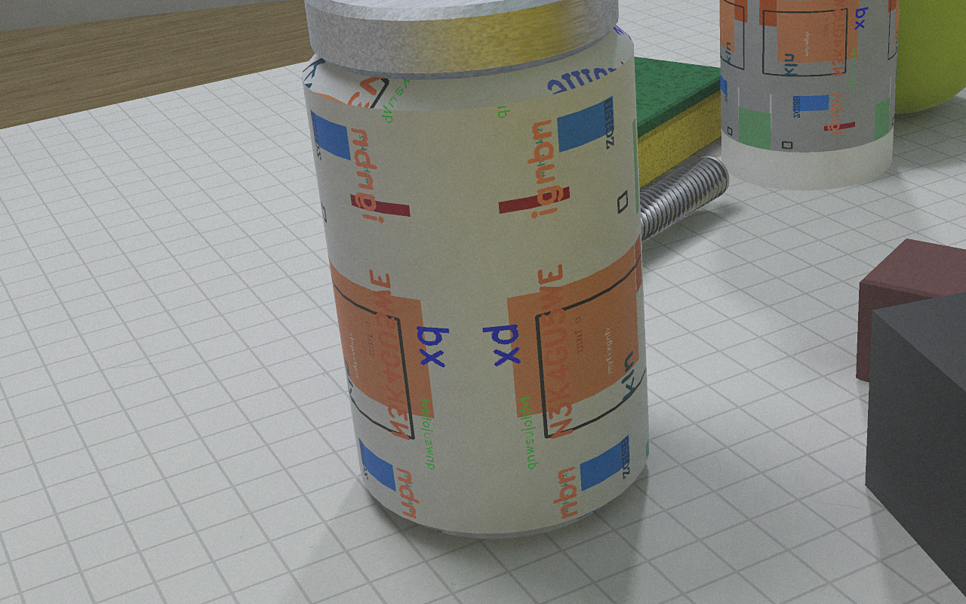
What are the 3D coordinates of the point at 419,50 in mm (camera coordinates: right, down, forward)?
(-13, -51, 284)

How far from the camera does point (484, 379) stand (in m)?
0.314

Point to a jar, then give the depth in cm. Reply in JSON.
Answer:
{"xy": [484, 254], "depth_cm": 30.0}

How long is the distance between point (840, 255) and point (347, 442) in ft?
0.601

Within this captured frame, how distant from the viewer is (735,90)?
0.519 m

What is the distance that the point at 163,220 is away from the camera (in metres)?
0.547

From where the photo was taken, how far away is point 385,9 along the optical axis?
0.285 meters

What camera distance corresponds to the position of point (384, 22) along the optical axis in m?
0.284

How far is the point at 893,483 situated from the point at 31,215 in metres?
0.371

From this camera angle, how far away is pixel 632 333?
0.331m

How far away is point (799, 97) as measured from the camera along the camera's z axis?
503 millimetres

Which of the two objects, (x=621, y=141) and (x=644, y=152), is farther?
(x=644, y=152)

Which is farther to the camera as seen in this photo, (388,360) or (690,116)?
(690,116)

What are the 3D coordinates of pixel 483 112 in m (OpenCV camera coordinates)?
(0.000, -0.039, 0.286)

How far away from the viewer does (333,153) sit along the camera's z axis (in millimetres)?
306

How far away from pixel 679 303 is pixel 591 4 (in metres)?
0.169

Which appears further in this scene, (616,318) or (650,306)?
(650,306)

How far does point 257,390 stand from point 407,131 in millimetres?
151
